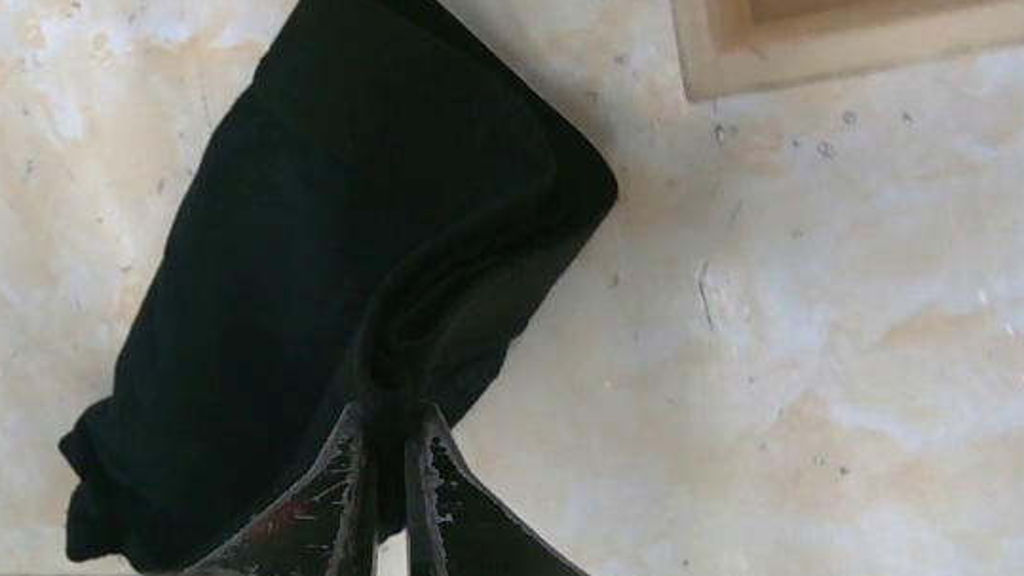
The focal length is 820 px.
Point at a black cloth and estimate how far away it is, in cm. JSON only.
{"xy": [399, 196], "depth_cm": 20.9}
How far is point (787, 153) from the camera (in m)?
0.172
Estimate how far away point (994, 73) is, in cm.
15.0
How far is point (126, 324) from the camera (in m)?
0.291
